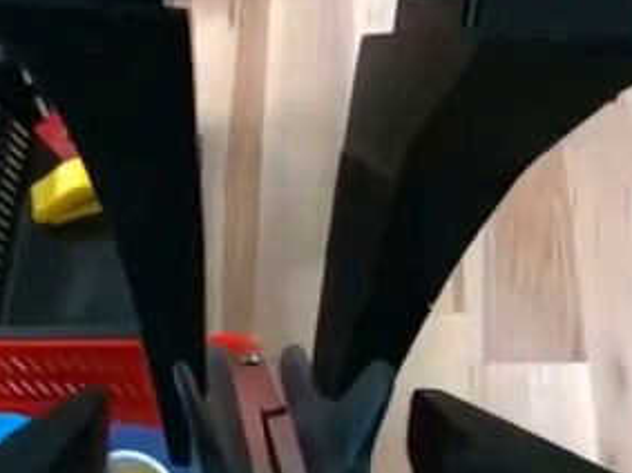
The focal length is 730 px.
i need the depth for the spot at pixel [338, 217]
I need it in cm.
12.5cm
Estimate depth: the spot at pixel [48, 266]. I need it in cm.
33.9cm
Locate a red basket and estimate the distance from the camera (cm).
[39, 380], 29.1cm
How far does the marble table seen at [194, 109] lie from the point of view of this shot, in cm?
marble table not found
